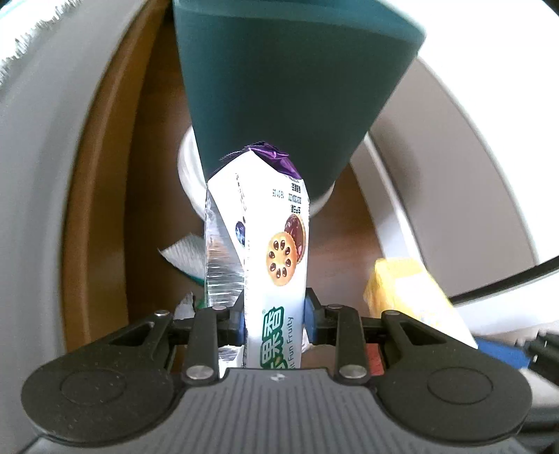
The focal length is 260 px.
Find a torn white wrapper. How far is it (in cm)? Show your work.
Position in the image: (185, 258)
Edges: (179, 270), (201, 236)
Apparent span = √((201 − 179)² + (270 − 236)²) = 40 px
Physical span ≈ 8.3 cm
Distance = focal length × physical span / apparent span = 260 × 8.3 / 40 = 54.0 cm
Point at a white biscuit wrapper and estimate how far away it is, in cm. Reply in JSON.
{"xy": [269, 244], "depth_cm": 11.5}
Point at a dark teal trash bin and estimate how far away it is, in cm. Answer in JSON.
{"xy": [290, 80], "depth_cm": 17.7}
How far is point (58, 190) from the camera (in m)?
0.222
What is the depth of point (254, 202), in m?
0.114
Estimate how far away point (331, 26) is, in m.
0.133
